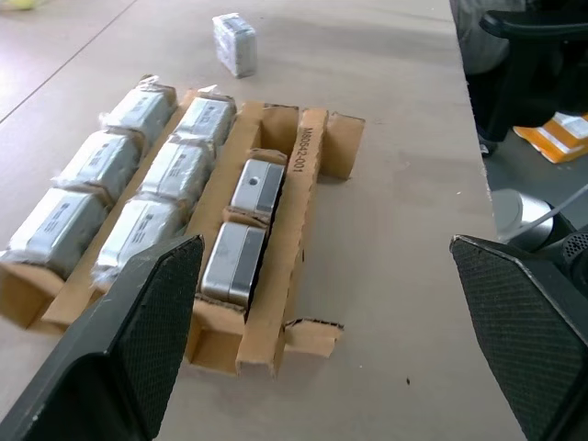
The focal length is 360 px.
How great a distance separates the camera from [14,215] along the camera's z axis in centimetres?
22.4

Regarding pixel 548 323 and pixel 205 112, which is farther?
pixel 205 112

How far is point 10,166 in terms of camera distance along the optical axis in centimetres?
24.6

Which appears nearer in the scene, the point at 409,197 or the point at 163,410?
the point at 163,410

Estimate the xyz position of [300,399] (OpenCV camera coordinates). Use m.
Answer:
(0.003, 0.083, 0.170)

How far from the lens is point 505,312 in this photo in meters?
0.08

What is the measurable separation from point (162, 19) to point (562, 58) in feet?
3.01

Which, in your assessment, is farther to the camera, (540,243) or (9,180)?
(540,243)

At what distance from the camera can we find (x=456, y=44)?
383mm

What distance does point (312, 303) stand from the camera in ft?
0.66

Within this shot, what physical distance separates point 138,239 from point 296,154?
0.10m

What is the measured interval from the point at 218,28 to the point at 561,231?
1.306 ft

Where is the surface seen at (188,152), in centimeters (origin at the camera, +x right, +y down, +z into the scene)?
(-5.9, -3.9, 20.1)

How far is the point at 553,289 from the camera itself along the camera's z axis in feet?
0.22

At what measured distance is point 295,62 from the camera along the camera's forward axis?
1.135 ft

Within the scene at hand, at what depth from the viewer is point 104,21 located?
1.240 feet

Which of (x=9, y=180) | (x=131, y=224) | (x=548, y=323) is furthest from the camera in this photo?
(x=9, y=180)

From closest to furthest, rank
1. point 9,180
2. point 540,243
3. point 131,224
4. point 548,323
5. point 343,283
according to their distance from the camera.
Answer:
point 548,323
point 131,224
point 343,283
point 9,180
point 540,243

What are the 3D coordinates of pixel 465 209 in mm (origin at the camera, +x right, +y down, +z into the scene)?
(117, -10, 248)

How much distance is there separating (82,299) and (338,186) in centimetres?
16.9

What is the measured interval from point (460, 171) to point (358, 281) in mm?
129

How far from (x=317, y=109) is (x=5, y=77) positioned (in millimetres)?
277

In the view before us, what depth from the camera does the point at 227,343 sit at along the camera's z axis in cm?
17.9
